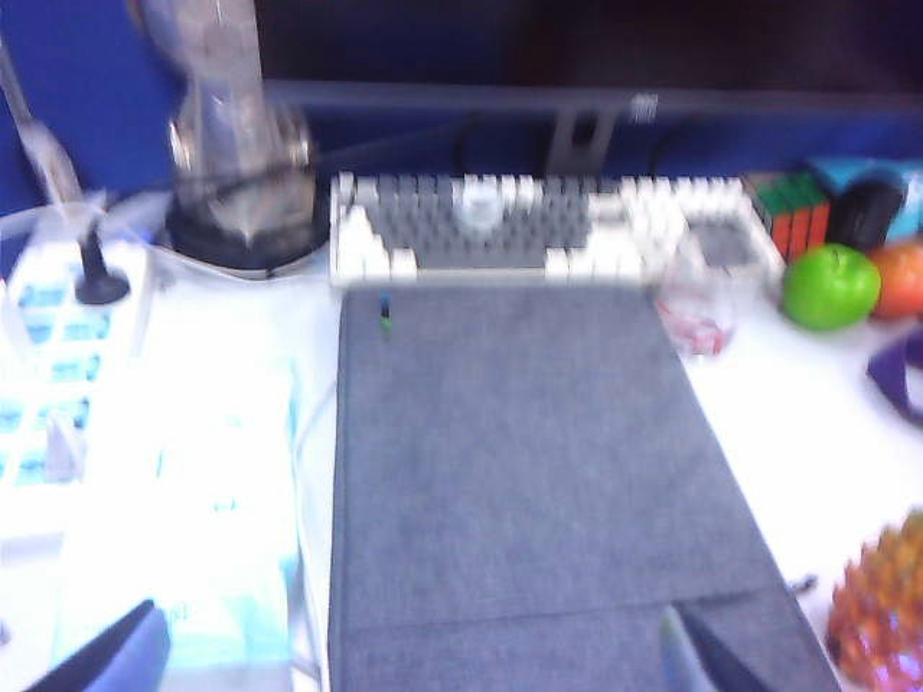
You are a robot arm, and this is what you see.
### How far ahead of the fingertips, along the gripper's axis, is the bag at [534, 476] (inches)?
Estimated 11.1 inches.

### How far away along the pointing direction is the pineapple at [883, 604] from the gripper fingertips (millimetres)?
177 millimetres forward.

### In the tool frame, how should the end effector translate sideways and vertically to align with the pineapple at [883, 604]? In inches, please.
Move 8.9 inches right and 8.3 inches down.

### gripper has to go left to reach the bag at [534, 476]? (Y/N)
N.

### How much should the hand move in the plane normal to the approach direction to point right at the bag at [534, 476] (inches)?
The gripper should go 1.9 inches right and 8.4 inches down.

